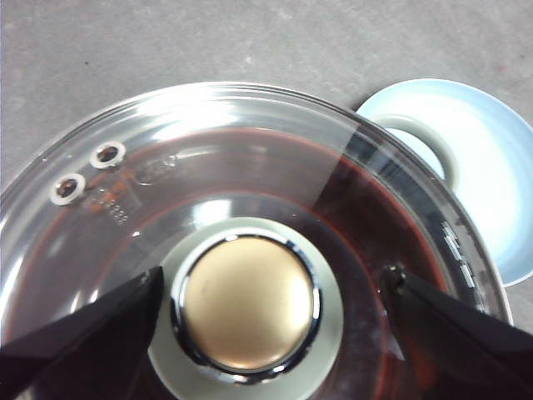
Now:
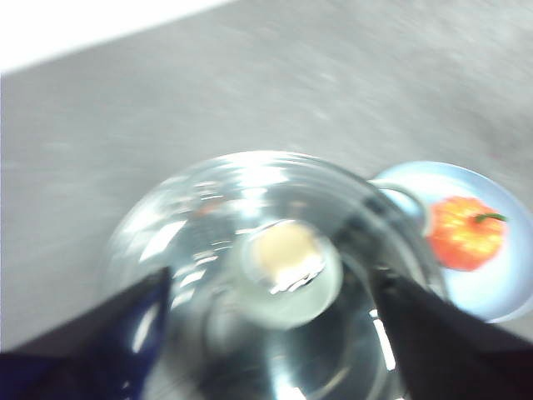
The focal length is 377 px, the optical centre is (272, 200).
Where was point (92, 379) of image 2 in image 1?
on the gripper
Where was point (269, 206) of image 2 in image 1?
[218, 163]
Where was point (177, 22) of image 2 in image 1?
out of view
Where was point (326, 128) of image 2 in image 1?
[290, 34]
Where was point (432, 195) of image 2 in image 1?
[428, 123]
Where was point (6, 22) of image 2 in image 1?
out of view
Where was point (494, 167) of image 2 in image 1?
[499, 84]
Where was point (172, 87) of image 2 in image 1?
out of view
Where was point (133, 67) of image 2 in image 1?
out of view
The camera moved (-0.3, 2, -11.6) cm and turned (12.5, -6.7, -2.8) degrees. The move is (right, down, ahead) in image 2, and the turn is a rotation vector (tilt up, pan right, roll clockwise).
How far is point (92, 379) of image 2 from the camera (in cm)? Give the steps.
In image 1: it moves with the camera, so can't triangulate
Depth by eye ≈ 8.3 cm
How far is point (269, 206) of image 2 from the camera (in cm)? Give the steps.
In image 1: (218, 163)
Lens distortion: small
With the camera's turn undone = (218, 163) rotated by (-12.5, 6.7, 2.8) degrees = (262, 244)
Shift in y = 244 - 206 = 38 px
Pixels from centre = 244 - 200 = 44 px
Depth = (focal length · move down - pixels from centre · move ahead) / shift = (377 · 2 - 44 · (-11.6)) / 38 = (754 - (-510.4)) / 38 = 1264.4 / 38 = 33.3 cm
